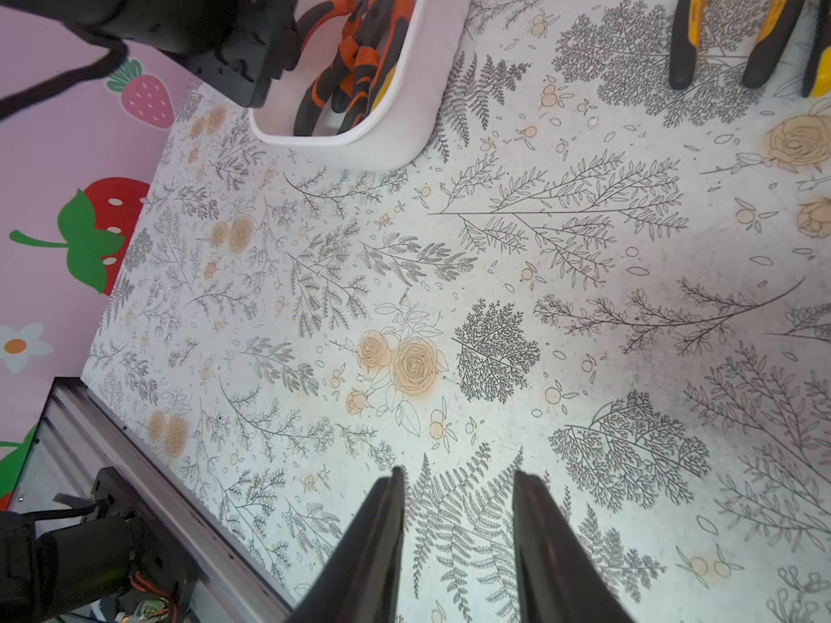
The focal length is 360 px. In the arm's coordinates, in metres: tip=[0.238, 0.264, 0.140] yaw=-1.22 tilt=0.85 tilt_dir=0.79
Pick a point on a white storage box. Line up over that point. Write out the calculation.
White storage box: at (383, 143)
Going straight down, the gripper lands at: (552, 451)
Offset right in the image ~ -0.103 m
Offset up in the image ~ 0.196 m
Image right, in the arm's axes = (cos(yaw), sin(yaw)) = (cos(-1.22), sin(-1.22)) = (0.344, -0.939)
Image up, in the arm's axes = (-sin(yaw), cos(yaw)) = (0.939, 0.344)
Move = offset right * image right + offset up * image up = -0.103 * (0.344, -0.939) + 0.196 * (0.939, 0.344) = (0.149, 0.164) m
Goal = tip + move = (0.238, 0.264) + (0.149, 0.164) = (0.387, 0.428) m
Length of the move = sqrt(0.149**2 + 0.164**2) = 0.222 m
Lined up to begin with (within 0.02 m)? 0.222 >= 0.02, so no
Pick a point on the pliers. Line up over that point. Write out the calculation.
Pliers: at (763, 60)
Going straight down, the gripper lands at: (552, 451)
Offset right in the image ~ 0.126 m
Offset up in the image ~ 0.187 m
Image right, in the arm's axes = (cos(yaw), sin(yaw)) = (cos(-1.22), sin(-1.22)) = (0.344, -0.939)
Image up, in the arm's axes = (-sin(yaw), cos(yaw)) = (0.939, 0.344)
Move = offset right * image right + offset up * image up = 0.126 * (0.344, -0.939) + 0.187 * (0.939, 0.344) = (0.219, -0.054) m
Goal = tip + move = (0.238, 0.264) + (0.219, -0.054) = (0.457, 0.210) m
Length of the move = sqrt(0.219**2 + (-0.054)**2) = 0.226 m
Lined up to begin with (within 0.02 m)? 0.226 >= 0.02, so no
